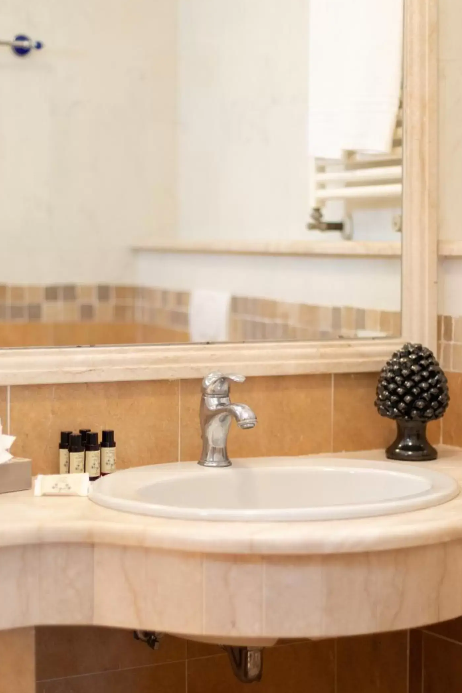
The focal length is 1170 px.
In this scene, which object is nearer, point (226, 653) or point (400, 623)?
point (400, 623)

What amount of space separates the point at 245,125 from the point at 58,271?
39 cm

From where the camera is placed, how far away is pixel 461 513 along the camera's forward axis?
1.46 meters

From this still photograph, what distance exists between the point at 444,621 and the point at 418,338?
0.55 metres

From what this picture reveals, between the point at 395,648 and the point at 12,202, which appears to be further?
the point at 395,648

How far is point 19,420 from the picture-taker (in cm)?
167

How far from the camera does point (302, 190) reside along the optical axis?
6.15 ft

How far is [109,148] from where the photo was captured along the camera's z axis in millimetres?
1684

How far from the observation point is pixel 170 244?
5.69 ft

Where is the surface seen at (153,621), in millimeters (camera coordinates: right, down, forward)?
(-91, 323, 1365)

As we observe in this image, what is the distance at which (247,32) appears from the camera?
70.4 inches

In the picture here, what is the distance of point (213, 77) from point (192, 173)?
0.15 meters

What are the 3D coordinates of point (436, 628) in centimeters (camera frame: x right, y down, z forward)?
(35, 48, 198)

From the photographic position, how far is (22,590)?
53.7 inches

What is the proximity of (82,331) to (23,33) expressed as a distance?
1.36 ft

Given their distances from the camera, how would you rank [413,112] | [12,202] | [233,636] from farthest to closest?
[413,112] > [12,202] > [233,636]

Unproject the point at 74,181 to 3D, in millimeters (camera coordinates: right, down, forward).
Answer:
(-219, -231, 1659)

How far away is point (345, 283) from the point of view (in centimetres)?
192

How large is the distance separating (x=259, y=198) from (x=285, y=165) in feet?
0.24

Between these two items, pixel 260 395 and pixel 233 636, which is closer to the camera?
pixel 233 636

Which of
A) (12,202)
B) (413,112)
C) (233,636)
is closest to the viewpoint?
(233,636)

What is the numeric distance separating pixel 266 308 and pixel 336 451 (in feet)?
0.91

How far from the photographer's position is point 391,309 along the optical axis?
6.46ft
